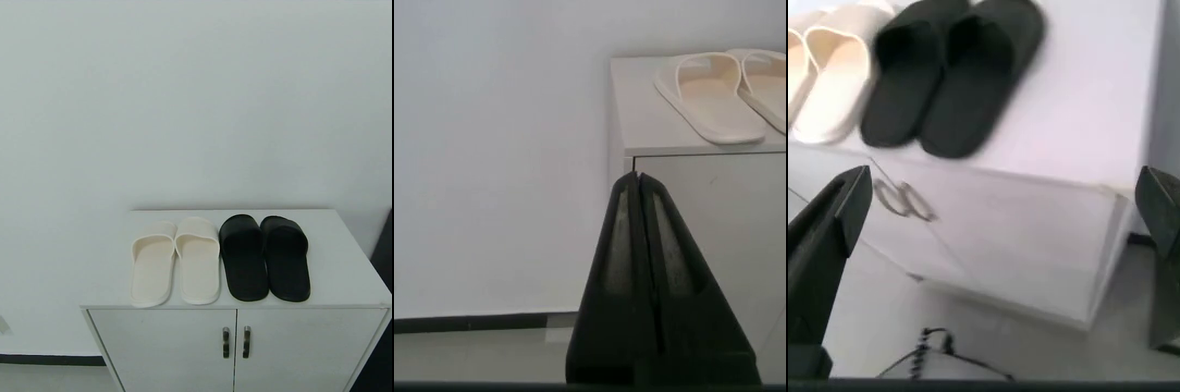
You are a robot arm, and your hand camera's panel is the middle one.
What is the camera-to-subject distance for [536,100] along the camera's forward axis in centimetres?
54.3

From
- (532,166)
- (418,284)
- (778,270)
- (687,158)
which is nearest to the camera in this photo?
(687,158)

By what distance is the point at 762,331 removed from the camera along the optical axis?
515 millimetres

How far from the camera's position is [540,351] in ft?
2.766

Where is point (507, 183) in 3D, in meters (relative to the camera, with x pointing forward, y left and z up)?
(0.628, 0.142, 0.022)

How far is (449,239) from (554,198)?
0.228 meters

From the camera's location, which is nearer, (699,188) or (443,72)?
(699,188)

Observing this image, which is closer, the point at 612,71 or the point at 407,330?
the point at 612,71

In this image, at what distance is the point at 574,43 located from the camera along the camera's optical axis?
50.0cm

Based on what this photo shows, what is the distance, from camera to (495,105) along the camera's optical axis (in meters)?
0.545

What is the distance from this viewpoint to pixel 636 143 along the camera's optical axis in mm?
306

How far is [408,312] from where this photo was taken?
829 millimetres

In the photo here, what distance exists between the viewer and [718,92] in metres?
0.358

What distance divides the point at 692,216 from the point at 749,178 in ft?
0.213

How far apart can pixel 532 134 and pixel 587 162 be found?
101mm

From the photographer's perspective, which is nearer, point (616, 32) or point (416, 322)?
point (616, 32)

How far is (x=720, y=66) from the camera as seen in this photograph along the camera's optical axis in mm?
371

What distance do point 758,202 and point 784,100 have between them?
104 mm

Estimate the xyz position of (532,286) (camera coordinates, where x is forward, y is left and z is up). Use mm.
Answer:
(796, 126, -202)

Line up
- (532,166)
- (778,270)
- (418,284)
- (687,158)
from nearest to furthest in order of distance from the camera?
(687,158) → (778,270) → (532,166) → (418,284)

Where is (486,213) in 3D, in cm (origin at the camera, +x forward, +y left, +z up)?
(66.6, 19.0, -3.3)

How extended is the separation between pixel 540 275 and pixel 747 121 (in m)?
0.577

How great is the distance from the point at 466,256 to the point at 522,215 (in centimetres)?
16.2
